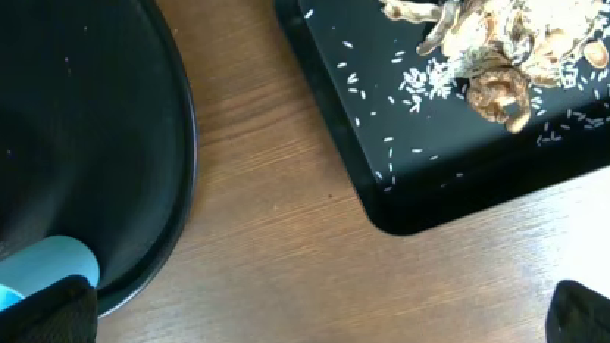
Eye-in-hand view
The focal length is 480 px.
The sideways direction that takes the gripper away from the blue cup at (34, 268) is right.
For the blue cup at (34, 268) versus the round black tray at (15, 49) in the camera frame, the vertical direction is down.
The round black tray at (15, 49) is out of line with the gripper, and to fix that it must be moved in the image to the right.
